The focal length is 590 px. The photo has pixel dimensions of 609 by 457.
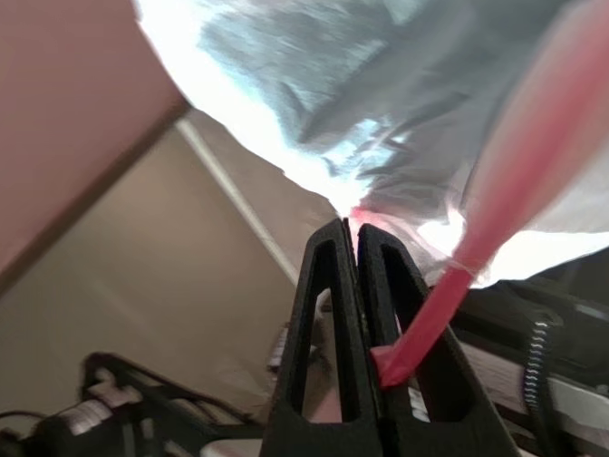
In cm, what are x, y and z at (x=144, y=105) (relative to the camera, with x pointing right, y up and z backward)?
(-21.0, 16.0, -77.4)

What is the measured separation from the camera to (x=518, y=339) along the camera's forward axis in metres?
0.474

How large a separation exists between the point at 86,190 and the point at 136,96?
13.7cm

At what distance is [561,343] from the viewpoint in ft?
1.521

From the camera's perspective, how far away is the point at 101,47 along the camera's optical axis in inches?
28.03

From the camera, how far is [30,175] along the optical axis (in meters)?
0.689

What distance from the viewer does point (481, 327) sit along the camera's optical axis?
0.505 metres

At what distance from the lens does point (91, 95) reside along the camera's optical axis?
2.350ft

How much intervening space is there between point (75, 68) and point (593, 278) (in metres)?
0.605

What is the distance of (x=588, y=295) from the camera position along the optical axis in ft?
1.658

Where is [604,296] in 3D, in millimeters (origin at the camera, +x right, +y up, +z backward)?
(265, -61, -509)

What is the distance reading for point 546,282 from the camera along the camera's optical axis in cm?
51.8

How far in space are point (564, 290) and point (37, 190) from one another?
589 mm

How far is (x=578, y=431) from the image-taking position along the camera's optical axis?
47.3 cm

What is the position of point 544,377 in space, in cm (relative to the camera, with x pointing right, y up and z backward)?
(19.2, -12.0, -45.7)

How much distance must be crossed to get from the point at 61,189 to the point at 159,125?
16.0 centimetres
